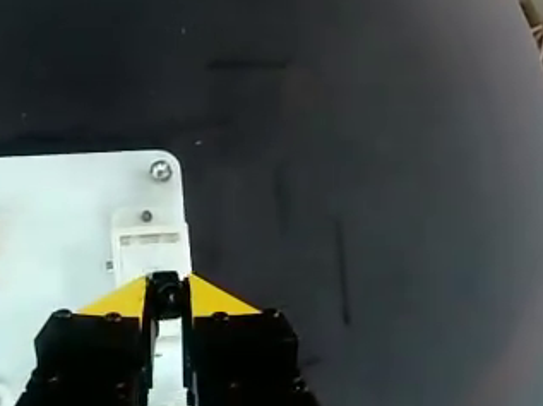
Prompt: How much greater is the camera distance to the spot at pixel (x=353, y=247) than to the spot at pixel (x=213, y=281)? Give it in inches. Roughly is fine.
Response: 1

Prompt: How far into the scene is the spot at pixel (x=429, y=43), counting from the camera? Give it in inches. Roughly is fine.
Response: 9

Prompt: Estimate the camera's range to the white socket block near (x=149, y=244). Give it in inches. Roughly is fine.
Response: 5

Prompt: Give me the direct distance from the white socket block near (x=149, y=244) to the spot at pixel (x=429, y=43). Give it in inches. Roughly is fine.
Response: 9

Prompt: If I'm looking through this camera, how far away is the spot at pixel (x=478, y=274)? Give it in inches. Roughly is fine.
Response: 9

Prompt: Distance from camera to the spot at pixel (x=218, y=209): does it exceed 3 in?
Response: Yes

Prompt: Can you measure the spot at pixel (x=276, y=276) to the spot at pixel (x=478, y=274)? Give it in inches. Roughly is fine.
Response: 6

